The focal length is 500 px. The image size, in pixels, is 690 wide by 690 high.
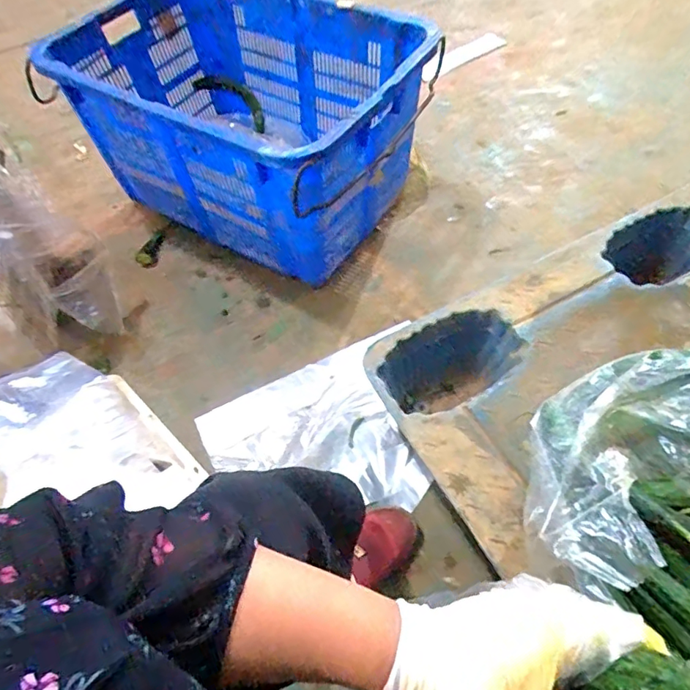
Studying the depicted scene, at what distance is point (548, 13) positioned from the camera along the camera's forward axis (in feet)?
5.656

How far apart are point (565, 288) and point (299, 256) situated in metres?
0.517

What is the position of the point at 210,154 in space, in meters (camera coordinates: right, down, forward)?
(-0.228, -0.323, 0.843)

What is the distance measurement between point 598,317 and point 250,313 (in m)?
0.656

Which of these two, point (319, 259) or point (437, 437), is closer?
point (437, 437)

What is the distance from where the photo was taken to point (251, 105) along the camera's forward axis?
1.279 metres

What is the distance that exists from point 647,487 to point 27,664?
55.8 centimetres

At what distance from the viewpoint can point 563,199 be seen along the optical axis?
1.221m

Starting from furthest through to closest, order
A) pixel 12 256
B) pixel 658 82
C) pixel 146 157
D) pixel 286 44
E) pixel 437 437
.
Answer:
pixel 658 82 → pixel 286 44 → pixel 146 157 → pixel 12 256 → pixel 437 437

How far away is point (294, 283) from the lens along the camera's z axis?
41.91 inches

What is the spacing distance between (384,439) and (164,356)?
485 mm

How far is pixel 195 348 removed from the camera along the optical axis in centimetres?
102.9

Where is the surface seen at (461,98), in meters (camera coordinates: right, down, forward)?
(0.347, -0.731, 1.475)

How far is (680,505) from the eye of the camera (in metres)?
0.516

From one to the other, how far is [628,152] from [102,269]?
1310 millimetres

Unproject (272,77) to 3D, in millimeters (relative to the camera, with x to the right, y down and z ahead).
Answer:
(-180, -663, 1231)

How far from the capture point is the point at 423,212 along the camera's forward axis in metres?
1.182

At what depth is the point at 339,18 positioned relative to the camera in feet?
3.665

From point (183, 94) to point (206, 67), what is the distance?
95mm

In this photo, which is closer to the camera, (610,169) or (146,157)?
(146,157)

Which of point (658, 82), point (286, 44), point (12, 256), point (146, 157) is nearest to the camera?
point (12, 256)

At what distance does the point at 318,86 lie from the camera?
1.229 m

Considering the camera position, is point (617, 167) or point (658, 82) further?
point (658, 82)
